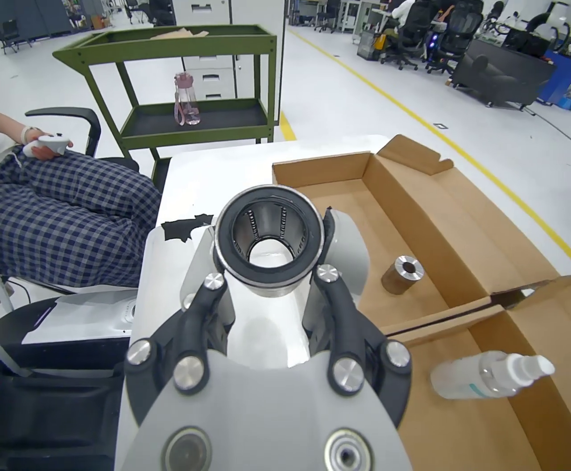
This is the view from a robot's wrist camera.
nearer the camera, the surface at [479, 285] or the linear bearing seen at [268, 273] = linear bearing seen at [268, 273]
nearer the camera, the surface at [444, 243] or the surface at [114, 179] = surface at [444, 243]
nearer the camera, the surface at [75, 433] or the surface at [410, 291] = surface at [410, 291]
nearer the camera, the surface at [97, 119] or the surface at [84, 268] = surface at [84, 268]
